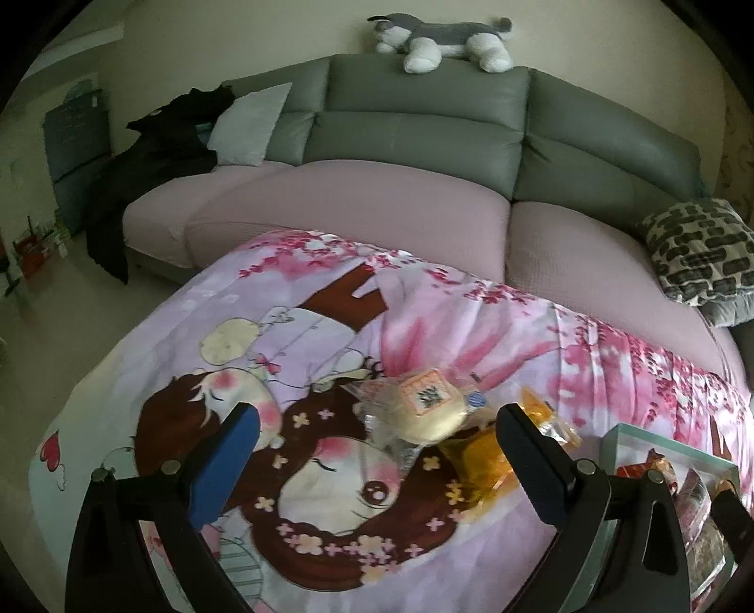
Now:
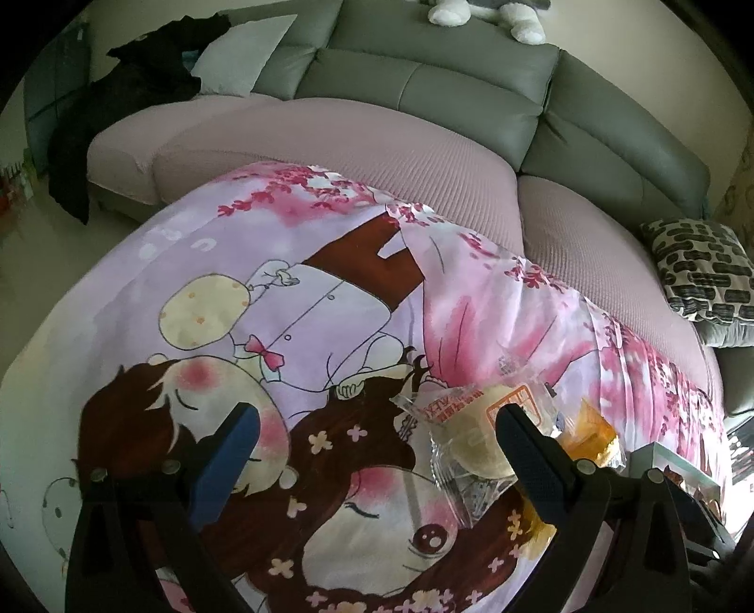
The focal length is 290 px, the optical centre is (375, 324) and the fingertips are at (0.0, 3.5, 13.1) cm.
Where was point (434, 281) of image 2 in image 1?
[394, 309]
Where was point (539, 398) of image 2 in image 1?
[452, 380]
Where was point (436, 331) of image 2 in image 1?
[390, 345]
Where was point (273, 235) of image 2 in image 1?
[277, 288]
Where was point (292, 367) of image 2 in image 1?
[285, 372]
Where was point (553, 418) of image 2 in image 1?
[466, 395]
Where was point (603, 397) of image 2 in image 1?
[564, 389]
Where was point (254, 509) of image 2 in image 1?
[252, 461]
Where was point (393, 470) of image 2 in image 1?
[349, 440]
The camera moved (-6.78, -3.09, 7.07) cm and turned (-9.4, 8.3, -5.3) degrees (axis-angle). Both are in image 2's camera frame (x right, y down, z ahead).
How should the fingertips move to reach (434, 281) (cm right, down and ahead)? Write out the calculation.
In image 1: (394, 309)
Lens distortion: small
With the camera's turn undone = (394, 309) rotated by (9.4, -8.3, 5.3) degrees = (355, 260)
Parallax in x = 355 - 434 = -79 px
Pixels from centre = 355 - 375 = -20 px
Depth = (focal length * move right - pixels from centre * move ahead) / parallax = (290 * (-6.78) - (-20) * 7.07) / (-79) = (-1966.2 - (-141.4)) / (-79) = -1824.8 / (-79) = 23.1 cm
Right of the camera = (x - centre x) * depth / focal length = (434 - 375) * 23.1 / 290 = 4.7 cm
Down from the camera = (y - centre y) * depth / focal length = (281 - 324) * 23.1 / 290 = -3.4 cm
From the fingertips = (right, down, depth) - fingertips = (4.7, -3.4, 23.1) - (0.0, 3.5, 13.1) = (4.7, -6.9, 10.0) cm
Would closing now pinch that exact spot? no
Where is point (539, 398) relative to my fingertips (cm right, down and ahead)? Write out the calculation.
In image 1: (452, 380)
Lens distortion: too large to triangulate
Depth: about 13.2 cm
Right of the camera: about 8.6 cm
Down from the camera: about 3.9 cm
From the fingertips = (right, down, depth) - fingertips = (8.6, 3.9, 13.2) - (0.0, 3.5, 13.1) = (8.6, 0.4, 0.1) cm
Would closing now pinch that exact spot? no
